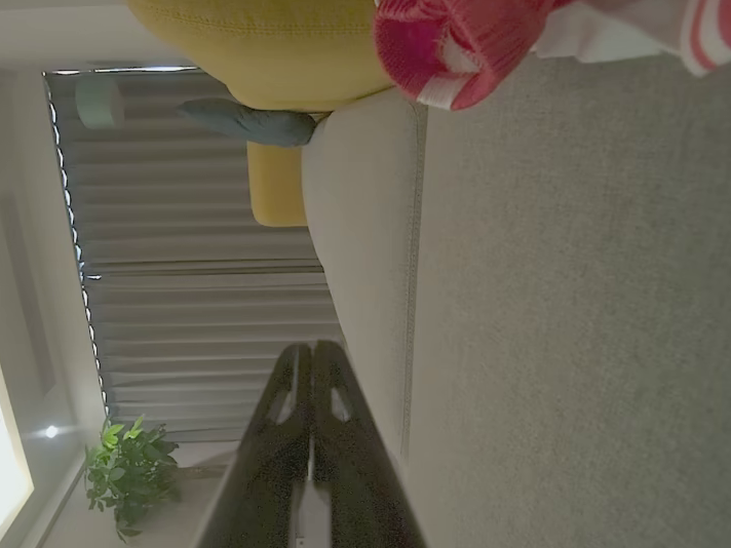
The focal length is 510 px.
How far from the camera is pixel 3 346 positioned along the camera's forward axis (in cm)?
312.2

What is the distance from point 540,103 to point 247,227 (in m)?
3.76

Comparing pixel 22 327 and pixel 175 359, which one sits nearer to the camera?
pixel 22 327

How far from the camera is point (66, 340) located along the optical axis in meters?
3.82

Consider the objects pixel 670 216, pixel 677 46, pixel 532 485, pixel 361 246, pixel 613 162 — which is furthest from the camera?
pixel 361 246

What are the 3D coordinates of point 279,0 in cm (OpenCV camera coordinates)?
(-8.4, -26.4, 50.4)

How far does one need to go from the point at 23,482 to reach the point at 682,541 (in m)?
3.94

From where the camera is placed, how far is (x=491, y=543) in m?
0.28

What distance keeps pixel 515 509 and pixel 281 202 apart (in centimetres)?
281.4

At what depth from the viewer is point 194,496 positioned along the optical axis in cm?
350.8

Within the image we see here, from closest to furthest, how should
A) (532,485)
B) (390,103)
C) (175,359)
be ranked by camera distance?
(532,485) → (390,103) → (175,359)

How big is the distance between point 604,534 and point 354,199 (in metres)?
0.79

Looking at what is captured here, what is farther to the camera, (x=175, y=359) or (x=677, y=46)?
(x=175, y=359)

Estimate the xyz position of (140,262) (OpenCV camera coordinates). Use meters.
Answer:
(-1.754, -0.097, 3.796)

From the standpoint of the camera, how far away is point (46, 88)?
11.123ft

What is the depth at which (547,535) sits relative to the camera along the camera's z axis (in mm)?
221

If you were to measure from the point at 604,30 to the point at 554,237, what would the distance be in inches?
3.08

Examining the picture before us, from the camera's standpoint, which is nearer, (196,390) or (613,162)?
(613,162)

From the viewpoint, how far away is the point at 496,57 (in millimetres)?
151

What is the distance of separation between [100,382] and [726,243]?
456.5 cm

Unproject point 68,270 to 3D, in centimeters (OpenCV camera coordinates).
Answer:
(-229.9, -3.6, 369.9)

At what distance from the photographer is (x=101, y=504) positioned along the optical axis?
10.616 ft

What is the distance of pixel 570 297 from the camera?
0.20 meters
